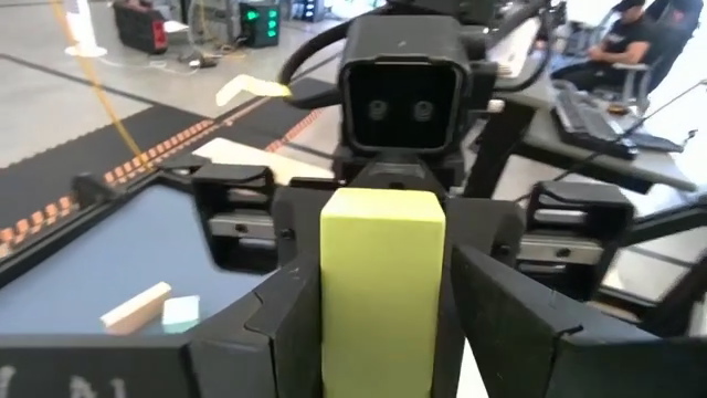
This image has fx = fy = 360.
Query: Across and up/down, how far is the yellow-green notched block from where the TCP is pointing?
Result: It needs 0.4 centimetres left and 2.1 centimetres up.
